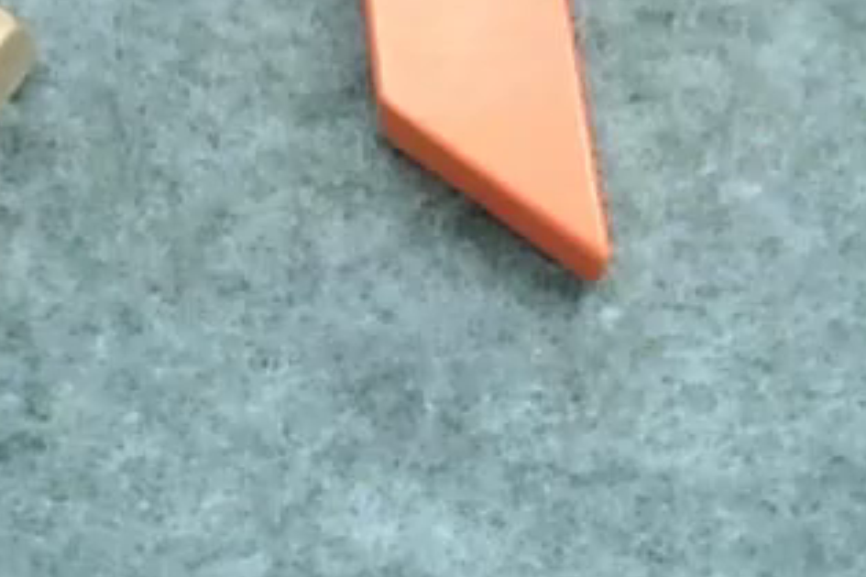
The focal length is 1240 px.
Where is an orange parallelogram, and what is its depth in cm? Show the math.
Position in the image: (482, 97)
Endpoints: (372, 45), (570, 12)
Span in the image = sqrt((570 - 372)^2 + (45 - 12)^2) = 201 px
Actual span ≈ 2.5 cm
Depth = focal length * actual span / span in the image = 1240 * 2.5 / 201 = 15.4 cm
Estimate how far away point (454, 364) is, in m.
0.15
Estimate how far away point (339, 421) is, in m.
0.15
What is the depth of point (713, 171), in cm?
15.9
